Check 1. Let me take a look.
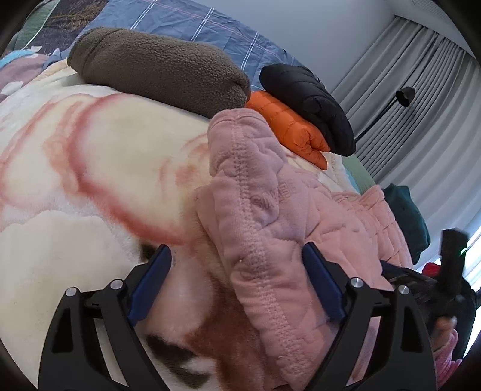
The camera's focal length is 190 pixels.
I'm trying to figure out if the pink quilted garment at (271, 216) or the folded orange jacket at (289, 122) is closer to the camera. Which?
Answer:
Going with the pink quilted garment.
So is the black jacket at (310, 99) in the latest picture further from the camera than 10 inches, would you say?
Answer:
Yes.
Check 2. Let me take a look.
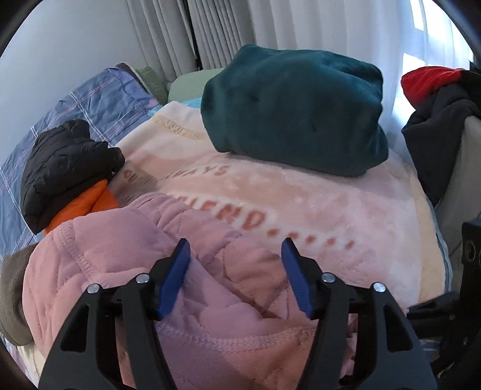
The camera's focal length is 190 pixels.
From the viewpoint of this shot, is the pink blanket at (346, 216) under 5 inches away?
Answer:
No.
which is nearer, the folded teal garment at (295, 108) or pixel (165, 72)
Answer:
The folded teal garment at (295, 108) is closer.
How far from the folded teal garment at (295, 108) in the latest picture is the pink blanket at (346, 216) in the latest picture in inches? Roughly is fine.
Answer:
Just about 6 inches.
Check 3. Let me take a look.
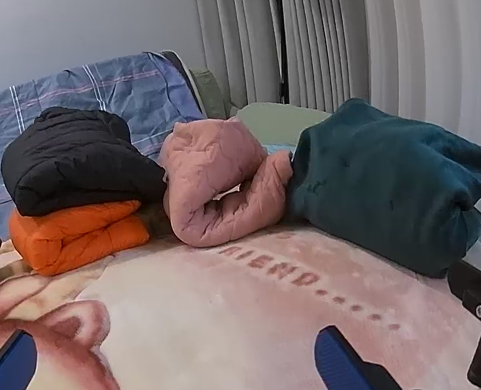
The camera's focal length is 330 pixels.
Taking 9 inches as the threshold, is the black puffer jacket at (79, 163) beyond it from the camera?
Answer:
Yes.
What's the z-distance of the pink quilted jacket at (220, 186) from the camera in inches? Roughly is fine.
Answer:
Around 20 inches.
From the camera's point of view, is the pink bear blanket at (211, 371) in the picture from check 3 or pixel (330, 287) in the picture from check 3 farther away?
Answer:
I'd go with pixel (330, 287) in the picture from check 3.
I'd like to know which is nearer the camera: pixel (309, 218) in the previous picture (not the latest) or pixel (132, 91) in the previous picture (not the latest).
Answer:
Looks like pixel (309, 218) in the previous picture (not the latest).
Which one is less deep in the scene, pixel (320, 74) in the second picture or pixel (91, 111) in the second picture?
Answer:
It looks like pixel (320, 74) in the second picture is nearer.
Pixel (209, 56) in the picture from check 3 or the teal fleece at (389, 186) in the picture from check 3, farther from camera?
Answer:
Pixel (209, 56) in the picture from check 3 is the more distant one.
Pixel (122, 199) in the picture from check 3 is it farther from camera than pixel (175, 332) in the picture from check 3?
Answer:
Yes.
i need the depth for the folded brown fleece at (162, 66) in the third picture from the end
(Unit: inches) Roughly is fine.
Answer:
Close to 9 inches.
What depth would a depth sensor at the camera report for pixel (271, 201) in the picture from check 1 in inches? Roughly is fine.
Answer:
Looks like 4 inches.
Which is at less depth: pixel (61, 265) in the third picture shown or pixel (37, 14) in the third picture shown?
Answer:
It looks like pixel (61, 265) in the third picture shown is nearer.
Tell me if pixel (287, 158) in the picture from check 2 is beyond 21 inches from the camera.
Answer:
No.
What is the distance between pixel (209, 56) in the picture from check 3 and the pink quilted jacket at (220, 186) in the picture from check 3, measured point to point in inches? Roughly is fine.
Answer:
Around 50 inches, point to point.
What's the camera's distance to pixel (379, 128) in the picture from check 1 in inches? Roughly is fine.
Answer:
I'd say 40 inches.
